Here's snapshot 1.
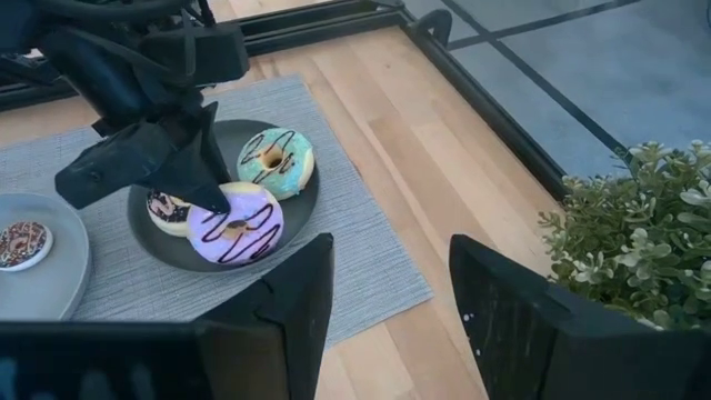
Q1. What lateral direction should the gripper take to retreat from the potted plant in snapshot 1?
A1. Left

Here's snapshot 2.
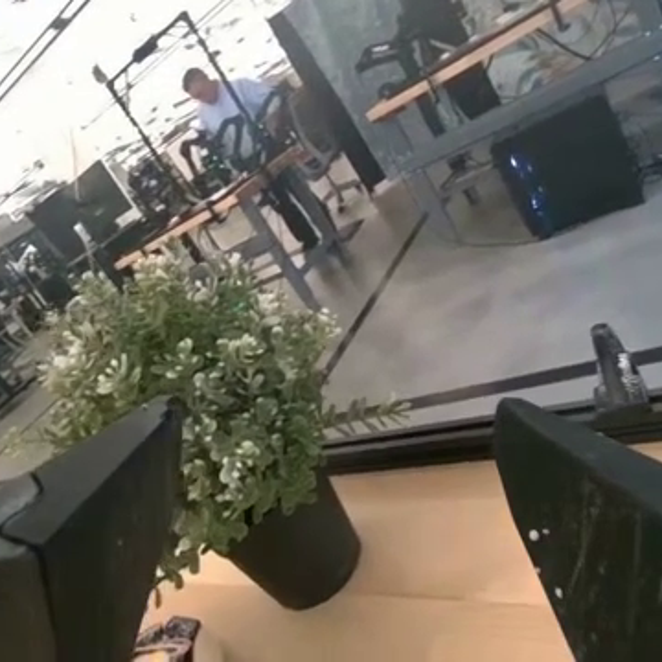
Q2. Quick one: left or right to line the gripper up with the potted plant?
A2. Left

